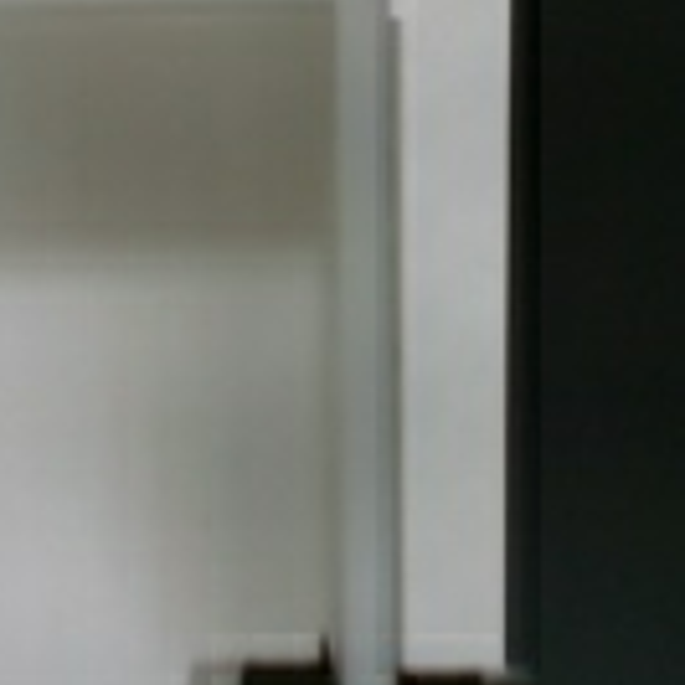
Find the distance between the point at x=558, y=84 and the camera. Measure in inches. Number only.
7.2
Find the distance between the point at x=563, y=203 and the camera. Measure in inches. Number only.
7.3
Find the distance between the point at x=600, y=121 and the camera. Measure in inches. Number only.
7.3
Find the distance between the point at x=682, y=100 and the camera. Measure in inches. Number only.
7.3
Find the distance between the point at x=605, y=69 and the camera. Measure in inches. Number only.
7.2
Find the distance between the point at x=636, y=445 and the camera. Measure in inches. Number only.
7.7
